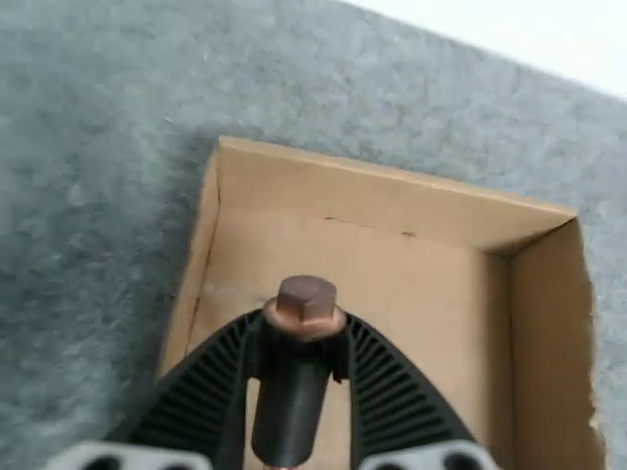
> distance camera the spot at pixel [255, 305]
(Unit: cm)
20.9cm.
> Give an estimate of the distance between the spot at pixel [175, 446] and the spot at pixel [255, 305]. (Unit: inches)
5.2in.
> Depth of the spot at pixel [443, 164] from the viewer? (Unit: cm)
26.2cm.
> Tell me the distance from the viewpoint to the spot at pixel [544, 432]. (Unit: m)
0.205m.
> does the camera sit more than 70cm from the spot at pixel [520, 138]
No.
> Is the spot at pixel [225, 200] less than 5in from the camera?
No.
